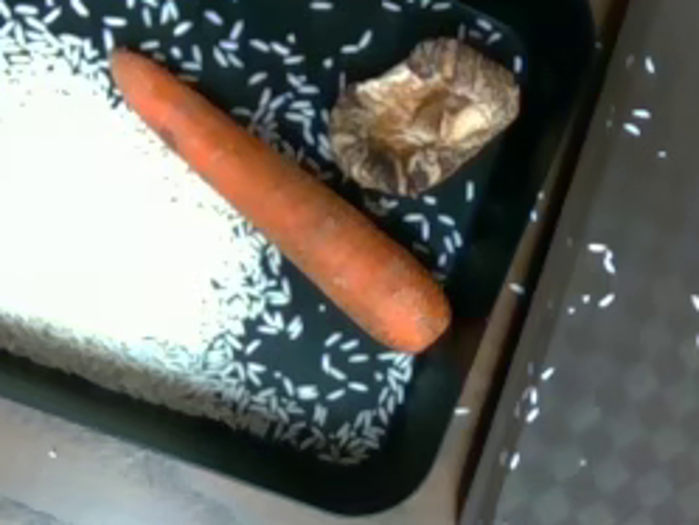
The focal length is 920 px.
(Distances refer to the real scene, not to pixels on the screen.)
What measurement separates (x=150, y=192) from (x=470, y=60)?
11.3 cm

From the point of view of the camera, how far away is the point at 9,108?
1.018ft

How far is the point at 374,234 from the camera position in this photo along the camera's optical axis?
0.297m

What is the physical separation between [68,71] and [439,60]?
12.0cm

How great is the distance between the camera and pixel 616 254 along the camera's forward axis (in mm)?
325

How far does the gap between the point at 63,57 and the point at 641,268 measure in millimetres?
210

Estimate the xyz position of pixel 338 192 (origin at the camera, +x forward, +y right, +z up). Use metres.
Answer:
(0.316, -0.003, 0.023)

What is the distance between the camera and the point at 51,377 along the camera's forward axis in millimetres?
303

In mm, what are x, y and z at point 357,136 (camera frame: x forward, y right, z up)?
(305, 4, 41)

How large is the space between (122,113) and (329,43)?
72 millimetres

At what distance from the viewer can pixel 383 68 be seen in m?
0.322

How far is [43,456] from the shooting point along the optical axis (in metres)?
0.308

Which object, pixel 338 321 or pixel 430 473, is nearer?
pixel 430 473

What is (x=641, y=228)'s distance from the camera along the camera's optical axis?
0.327 meters

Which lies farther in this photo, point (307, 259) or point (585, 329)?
point (585, 329)

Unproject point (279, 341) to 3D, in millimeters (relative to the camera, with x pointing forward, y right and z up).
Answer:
(313, -23, -27)

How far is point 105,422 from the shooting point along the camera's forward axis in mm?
297

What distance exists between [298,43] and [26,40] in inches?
3.39

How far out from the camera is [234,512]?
31.2cm

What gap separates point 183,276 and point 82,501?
81 mm

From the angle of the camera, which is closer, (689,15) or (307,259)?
(307,259)
